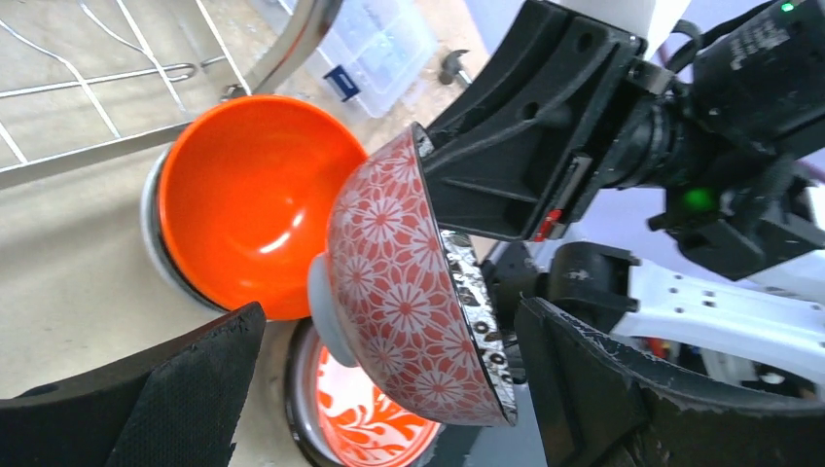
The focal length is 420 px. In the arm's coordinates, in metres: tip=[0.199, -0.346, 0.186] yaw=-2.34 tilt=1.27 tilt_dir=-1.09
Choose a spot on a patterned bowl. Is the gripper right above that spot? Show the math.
Patterned bowl: at (402, 310)
Going straight down, the gripper lands at: (281, 323)
Error right in the picture ≈ -0.023 m, ignoring height (the point only appears right of the landing spot because of the viewpoint)
Error up in the picture ≈ -0.006 m, ignoring height (the point only appears above the landing spot because of the viewpoint)
Picture right, in the arm's axes = (cos(yaw), sin(yaw)) = (cos(-2.34), sin(-2.34)) = (-0.696, -0.718)
Picture up, in the arm's axes = (-sin(yaw), cos(yaw)) = (0.718, -0.696)
Move = error right × picture right + error up × picture up = -0.023 × (-0.696, -0.718) + (-0.006) × (0.718, -0.696) = (0.012, 0.021) m
Goal = tip + move = (0.199, -0.346) + (0.012, 0.021) = (0.211, -0.325) m
Distance to move = √(0.012² + 0.021²) = 0.024 m
Lined up (within 0.02 m)? 0.024 ≥ 0.02, so no
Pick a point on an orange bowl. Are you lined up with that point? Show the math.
Orange bowl: at (265, 158)
Going straight down, the gripper lands at: (281, 323)
Error right in the picture ≈ -0.011 m
Error up in the picture ≈ 0.092 m
Picture right, in the arm's axes = (cos(yaw), sin(yaw)) = (cos(-2.34), sin(-2.34)) = (-0.696, -0.718)
Picture up, in the arm's axes = (-sin(yaw), cos(yaw)) = (0.718, -0.696)
Move = error right × picture right + error up × picture up = -0.011 × (-0.696, -0.718) + 0.092 × (0.718, -0.696) = (0.074, -0.056) m
Goal = tip + move = (0.199, -0.346) + (0.074, -0.056) = (0.273, -0.402) m
Distance to move = √(0.074² + (-0.056)²) = 0.093 m
Lined up (within 0.02 m)? 0.093 ≥ 0.02, so no
